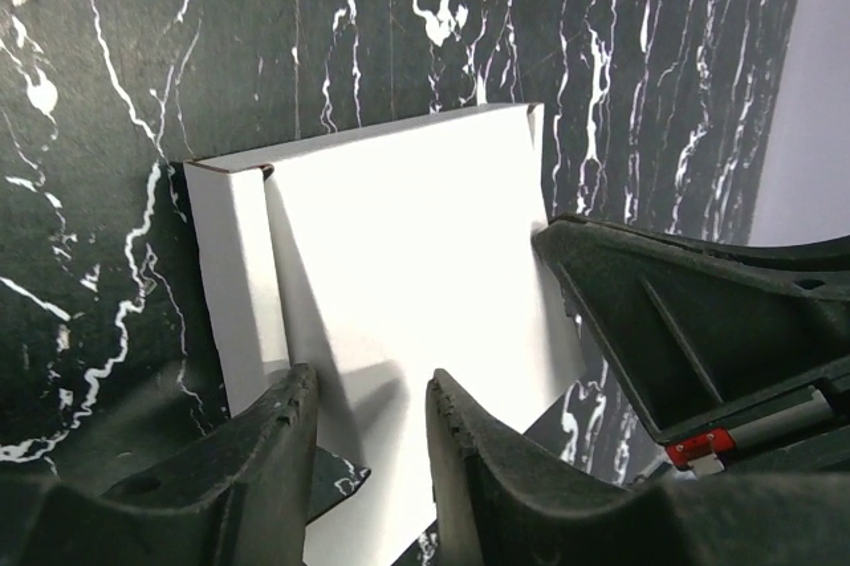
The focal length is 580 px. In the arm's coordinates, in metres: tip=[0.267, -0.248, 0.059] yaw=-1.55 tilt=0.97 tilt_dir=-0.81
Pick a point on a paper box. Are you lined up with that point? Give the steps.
Paper box: pixel (395, 283)
Going straight down, the gripper lands at: (368, 369)
Error right in the image ≈ 0.014 m
Error up in the image ≈ 0.020 m
Image right, in the arm's axes = (cos(yaw), sin(yaw)) = (cos(-1.55), sin(-1.55)) = (0.021, -1.000)
Image up, in the arm's axes = (-sin(yaw), cos(yaw)) = (1.000, 0.021)
Move = error right × image right + error up × image up = 0.014 × (0.021, -1.000) + 0.020 × (1.000, 0.021) = (0.020, -0.014) m
Target = tip + move = (0.267, -0.248) + (0.020, -0.014) = (0.287, -0.262) m
Length of the move = √(0.020² + (-0.014)²) = 0.024 m
Lined up (within 0.02 m)? 0.024 ≥ 0.02, so no
